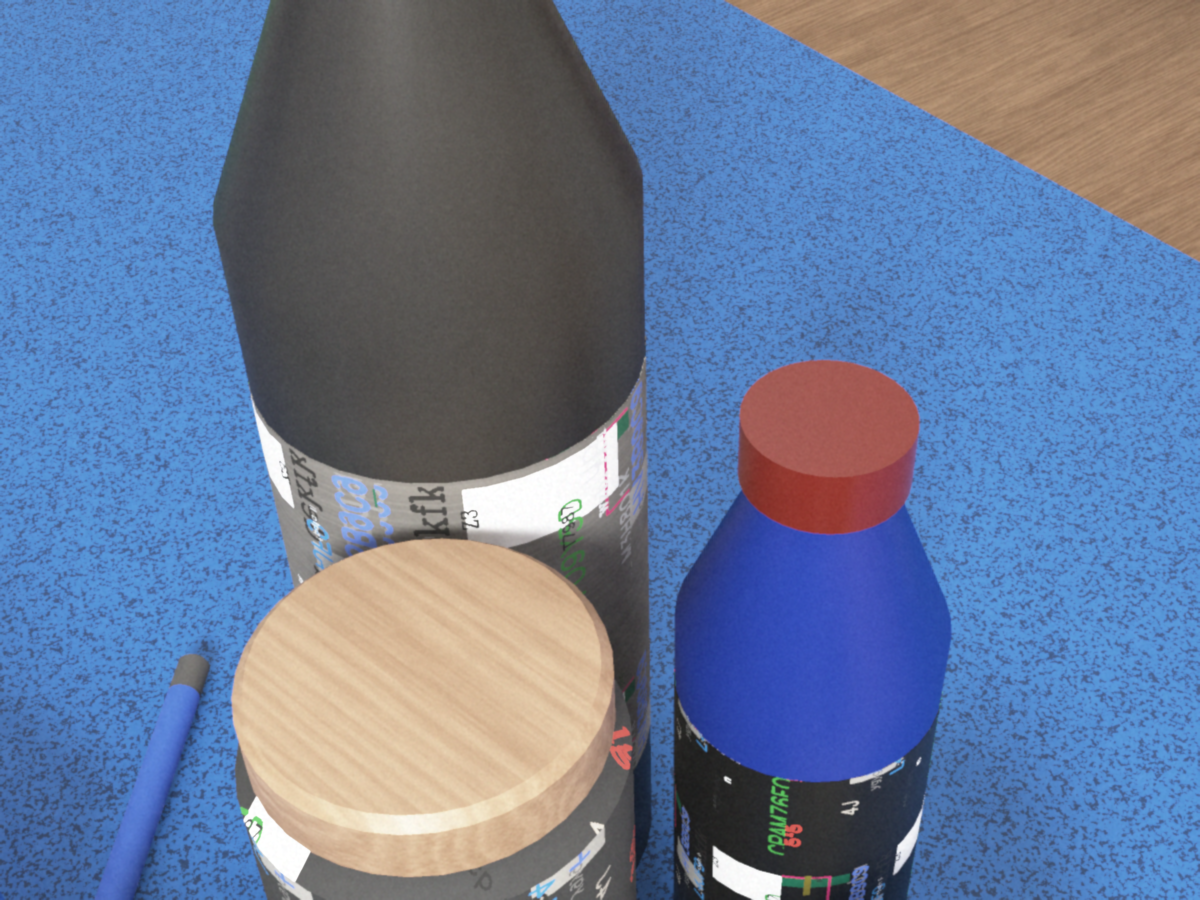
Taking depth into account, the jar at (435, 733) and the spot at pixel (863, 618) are 3.1 inches apart.
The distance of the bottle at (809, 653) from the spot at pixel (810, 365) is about 2.0 inches.
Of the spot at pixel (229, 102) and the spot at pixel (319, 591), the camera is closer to the spot at pixel (319, 591).
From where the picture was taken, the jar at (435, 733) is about 10.0 inches away.
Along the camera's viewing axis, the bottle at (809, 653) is 11.2 inches out.
